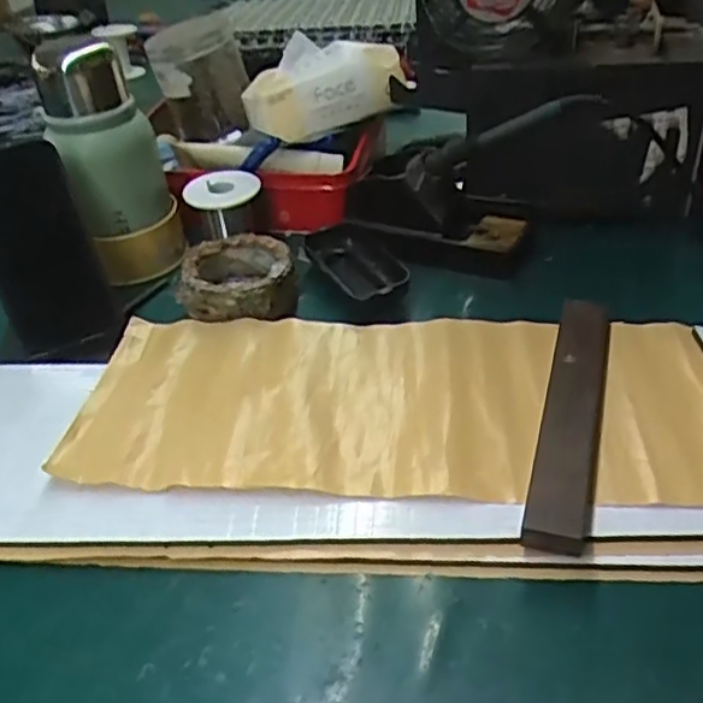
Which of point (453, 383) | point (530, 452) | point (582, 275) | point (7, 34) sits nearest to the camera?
point (530, 452)

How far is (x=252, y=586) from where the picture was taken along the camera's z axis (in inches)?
15.17

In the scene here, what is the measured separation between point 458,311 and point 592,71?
0.210m

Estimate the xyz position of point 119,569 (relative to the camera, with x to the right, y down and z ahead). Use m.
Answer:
(-0.124, 0.116, 0.397)

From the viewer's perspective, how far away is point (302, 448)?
0.435 m

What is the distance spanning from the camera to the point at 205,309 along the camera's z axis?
1.794 feet

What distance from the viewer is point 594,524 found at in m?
0.383

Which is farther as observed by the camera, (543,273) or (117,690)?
(543,273)

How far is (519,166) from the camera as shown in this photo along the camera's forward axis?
23.18 inches

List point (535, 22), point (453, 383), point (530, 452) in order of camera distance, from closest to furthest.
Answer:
point (530, 452) < point (453, 383) < point (535, 22)

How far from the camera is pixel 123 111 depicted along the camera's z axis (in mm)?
563

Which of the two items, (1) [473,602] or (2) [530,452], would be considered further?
(2) [530,452]

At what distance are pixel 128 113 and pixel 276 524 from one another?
1.130ft

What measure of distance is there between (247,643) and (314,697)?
43 millimetres

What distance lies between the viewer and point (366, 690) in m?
0.338

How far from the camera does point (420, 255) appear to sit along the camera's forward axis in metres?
0.607

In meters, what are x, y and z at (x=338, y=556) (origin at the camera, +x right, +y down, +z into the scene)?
(-0.007, 0.108, 0.390)

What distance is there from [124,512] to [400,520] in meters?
0.151

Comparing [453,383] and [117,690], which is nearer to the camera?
[117,690]

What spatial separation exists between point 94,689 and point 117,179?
1.241 ft

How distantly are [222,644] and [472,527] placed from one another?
0.139 m

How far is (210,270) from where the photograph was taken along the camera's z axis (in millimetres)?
622

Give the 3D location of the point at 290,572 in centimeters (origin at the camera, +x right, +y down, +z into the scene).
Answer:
(-3.2, 11.6, 39.1)
